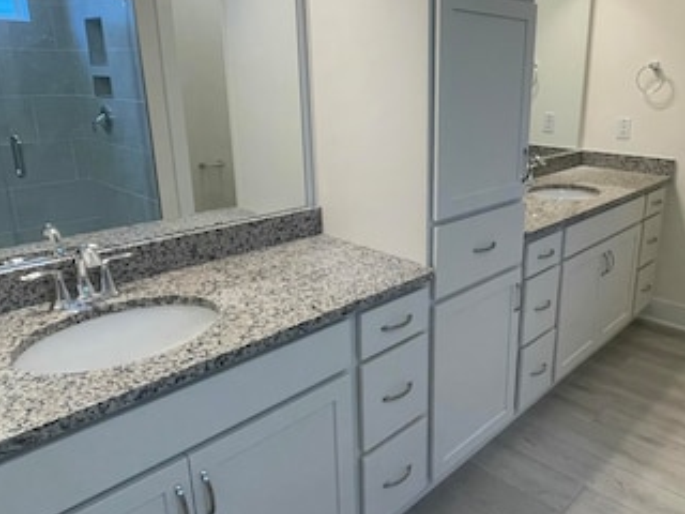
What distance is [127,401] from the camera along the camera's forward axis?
1.01 m

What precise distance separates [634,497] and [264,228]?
1539 millimetres

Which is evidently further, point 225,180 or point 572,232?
point 572,232

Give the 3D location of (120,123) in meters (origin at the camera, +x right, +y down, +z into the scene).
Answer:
(-0.55, -0.35, 1.52)

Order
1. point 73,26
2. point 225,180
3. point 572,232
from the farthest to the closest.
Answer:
point 572,232, point 225,180, point 73,26

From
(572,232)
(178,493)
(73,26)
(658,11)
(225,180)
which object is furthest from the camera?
(658,11)

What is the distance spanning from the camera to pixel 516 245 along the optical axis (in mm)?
1822

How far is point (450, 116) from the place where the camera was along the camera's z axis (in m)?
1.46

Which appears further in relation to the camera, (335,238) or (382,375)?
(335,238)

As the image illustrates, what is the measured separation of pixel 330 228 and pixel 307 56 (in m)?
0.55

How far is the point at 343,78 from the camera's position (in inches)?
63.9

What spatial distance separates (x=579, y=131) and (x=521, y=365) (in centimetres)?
169

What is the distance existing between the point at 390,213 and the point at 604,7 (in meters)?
2.14

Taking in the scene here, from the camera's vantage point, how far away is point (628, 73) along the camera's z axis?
8.98 ft

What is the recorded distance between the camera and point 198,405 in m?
1.13

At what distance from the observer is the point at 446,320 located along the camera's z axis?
1634mm

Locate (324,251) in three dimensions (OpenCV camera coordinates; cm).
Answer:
(-4, -2, 170)

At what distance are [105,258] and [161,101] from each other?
1.49ft

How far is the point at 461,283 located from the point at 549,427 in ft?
3.10

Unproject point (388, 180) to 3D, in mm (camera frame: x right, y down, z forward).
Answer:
(150, -226, 1584)

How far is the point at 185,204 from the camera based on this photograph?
168cm

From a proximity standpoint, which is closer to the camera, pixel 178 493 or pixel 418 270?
pixel 178 493

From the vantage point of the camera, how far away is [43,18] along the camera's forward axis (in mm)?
1363
